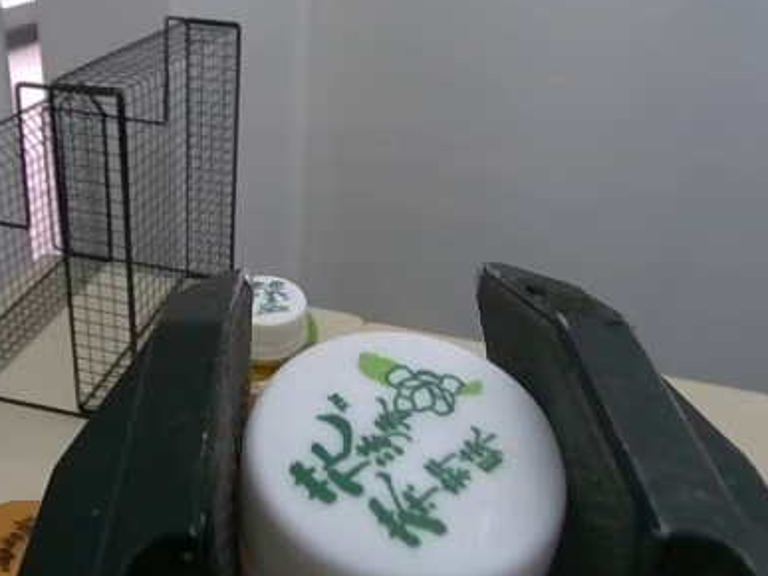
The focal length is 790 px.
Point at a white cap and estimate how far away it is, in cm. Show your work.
Position in the image: (403, 473)
Edge pixels: (241, 511), (562, 511)
Apparent size = 562 - 241 = 321 px
Physical size ≈ 2.9 cm
Distance = focal length × physical size / apparent size = 790 × 2.9 / 321 = 7.1 cm
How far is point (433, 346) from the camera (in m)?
0.084
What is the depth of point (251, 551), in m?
0.071
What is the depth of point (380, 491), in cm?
6.9
